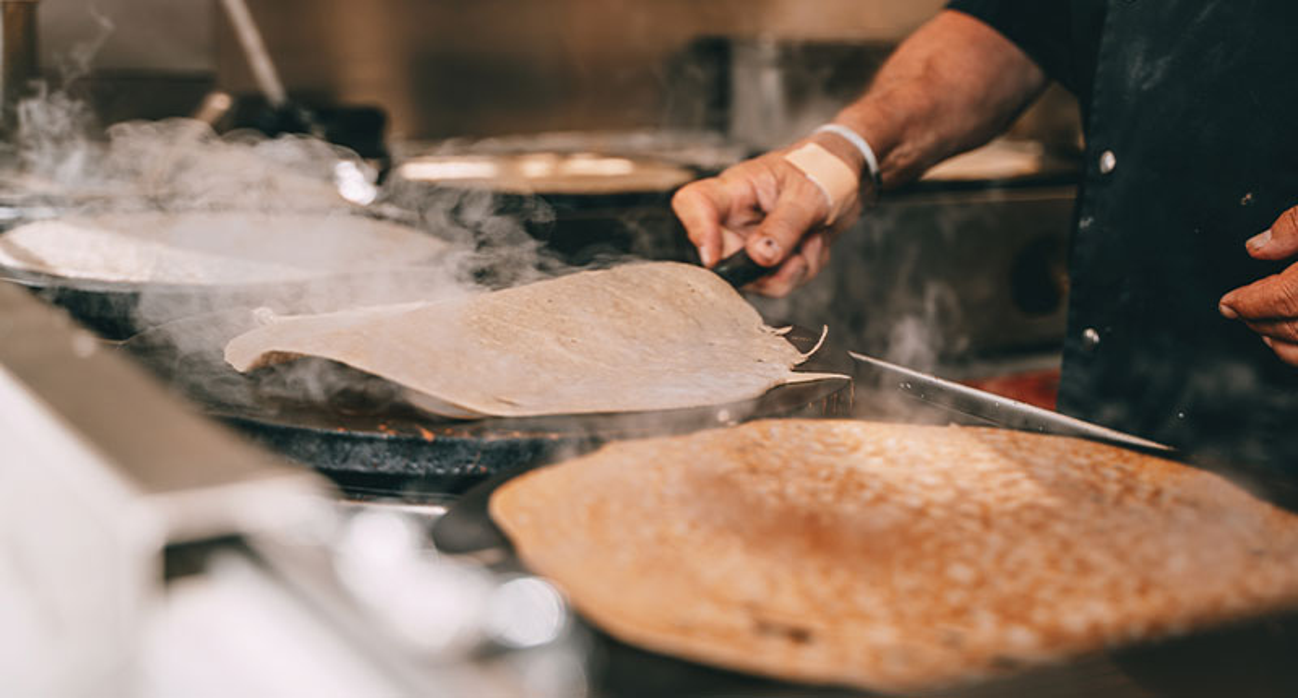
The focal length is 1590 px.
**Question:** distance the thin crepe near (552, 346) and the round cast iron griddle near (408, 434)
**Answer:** 6.2 inches

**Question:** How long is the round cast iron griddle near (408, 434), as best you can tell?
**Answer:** 14.6 inches

